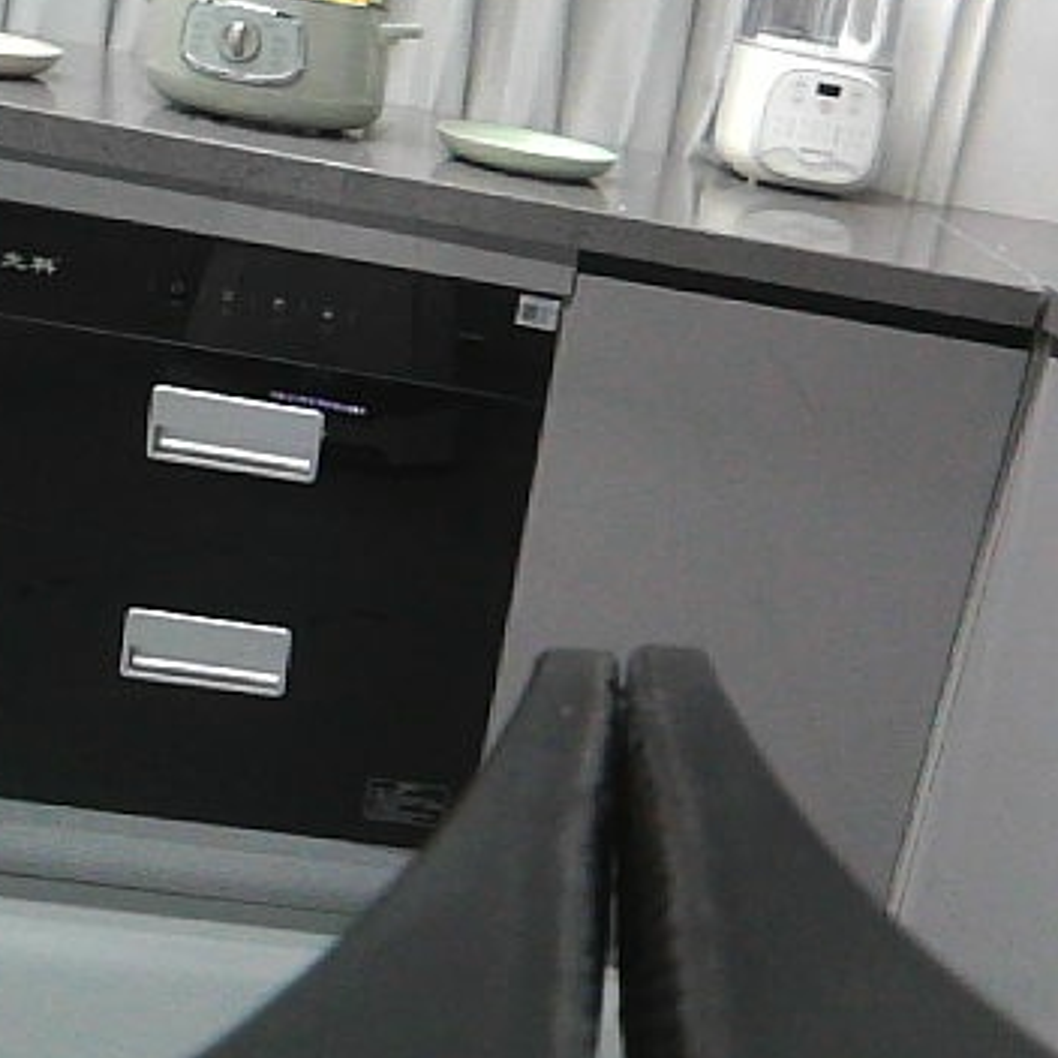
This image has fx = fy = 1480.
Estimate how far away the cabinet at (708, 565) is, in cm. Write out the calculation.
Physical span ≈ 46.2 cm
Opposite edges: (526, 524), (959, 623)
Span in the image = √((959 - 526)² + (623 - 524)²) = 444 px
Distance from the camera = focal length · physical span / span in the image = 1480 · 46.2 / 444 = 154.0 cm
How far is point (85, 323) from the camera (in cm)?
142.4
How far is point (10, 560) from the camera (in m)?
1.488
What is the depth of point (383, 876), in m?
1.612
